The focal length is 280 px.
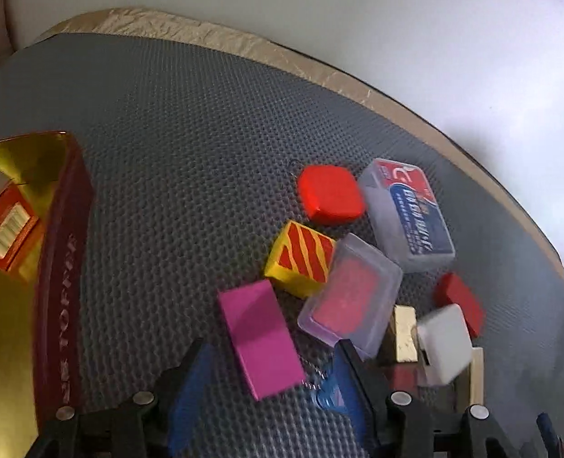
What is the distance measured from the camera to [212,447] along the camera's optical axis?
11.6 centimetres

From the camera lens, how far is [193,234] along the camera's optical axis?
171 millimetres

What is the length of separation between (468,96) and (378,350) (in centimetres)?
40.6

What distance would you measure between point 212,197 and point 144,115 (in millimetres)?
102

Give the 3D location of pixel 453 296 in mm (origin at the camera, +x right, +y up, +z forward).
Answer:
(146, -52, 199)

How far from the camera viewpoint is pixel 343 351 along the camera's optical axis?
0.096 m

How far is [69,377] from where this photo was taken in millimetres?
96

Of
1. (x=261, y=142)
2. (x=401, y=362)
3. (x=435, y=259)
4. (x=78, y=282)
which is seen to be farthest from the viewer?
(x=261, y=142)

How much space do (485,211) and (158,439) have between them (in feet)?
1.374

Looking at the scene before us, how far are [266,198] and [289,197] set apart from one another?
1.8cm

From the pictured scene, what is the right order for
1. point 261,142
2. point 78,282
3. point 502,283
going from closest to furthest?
1. point 78,282
2. point 261,142
3. point 502,283

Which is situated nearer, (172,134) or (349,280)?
(349,280)

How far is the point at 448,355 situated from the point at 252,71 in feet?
1.051

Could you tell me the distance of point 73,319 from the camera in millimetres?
116

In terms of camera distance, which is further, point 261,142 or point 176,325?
point 261,142

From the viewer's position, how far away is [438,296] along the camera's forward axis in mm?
206

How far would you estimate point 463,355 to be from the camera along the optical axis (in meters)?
0.162

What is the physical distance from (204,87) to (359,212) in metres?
0.184

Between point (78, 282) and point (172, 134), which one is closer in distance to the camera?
point (78, 282)

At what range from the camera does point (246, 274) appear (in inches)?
6.68

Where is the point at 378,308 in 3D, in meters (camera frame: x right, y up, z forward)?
(0.063, -0.050, 0.167)

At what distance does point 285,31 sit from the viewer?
0.337 meters

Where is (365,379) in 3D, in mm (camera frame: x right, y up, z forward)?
(29, -49, 80)
